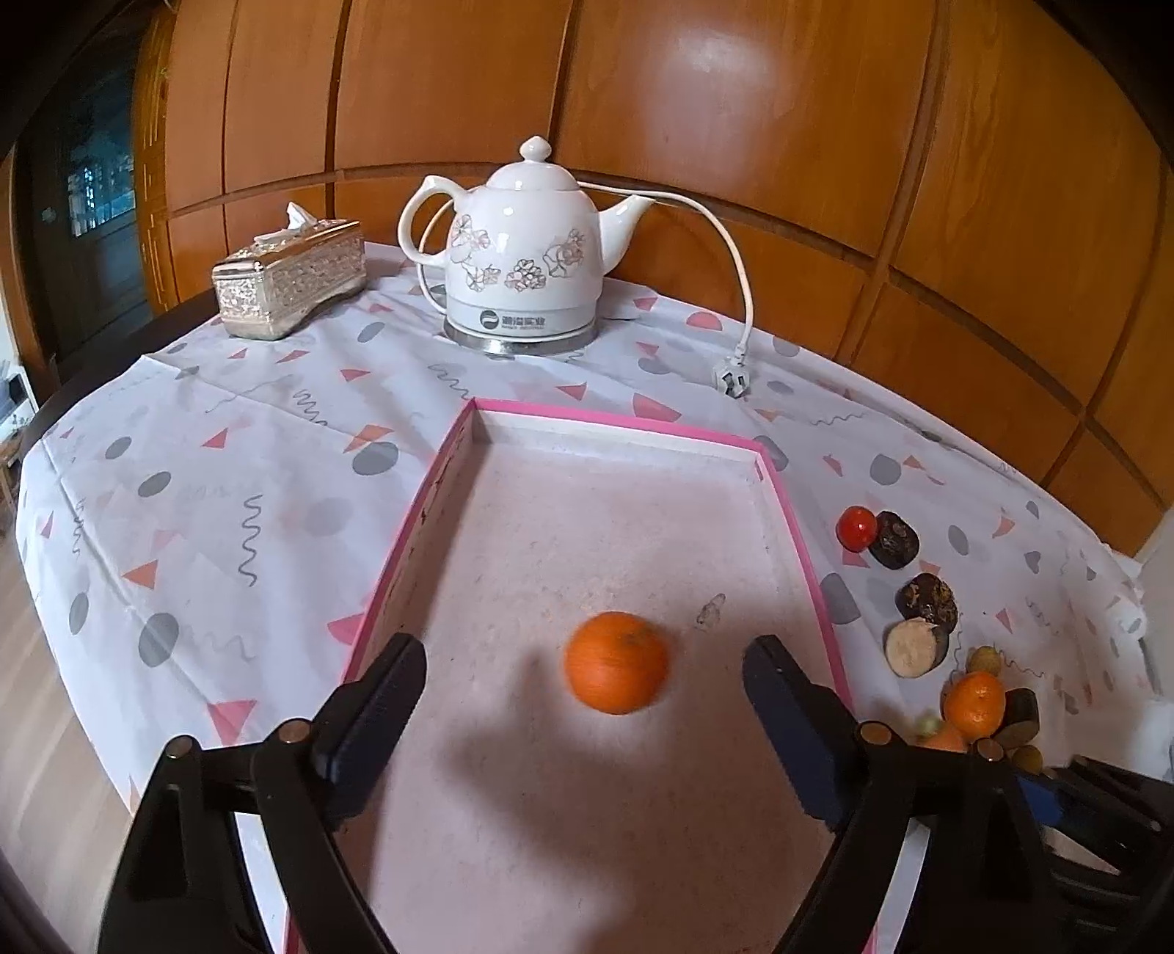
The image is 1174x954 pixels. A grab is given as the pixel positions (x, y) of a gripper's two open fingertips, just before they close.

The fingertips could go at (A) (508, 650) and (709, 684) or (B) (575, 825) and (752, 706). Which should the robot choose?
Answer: A

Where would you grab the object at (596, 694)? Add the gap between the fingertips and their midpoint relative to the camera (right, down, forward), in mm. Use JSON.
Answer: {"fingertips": [[542, 650], [679, 706]], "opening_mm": 59, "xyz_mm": [11, 66, 167]}

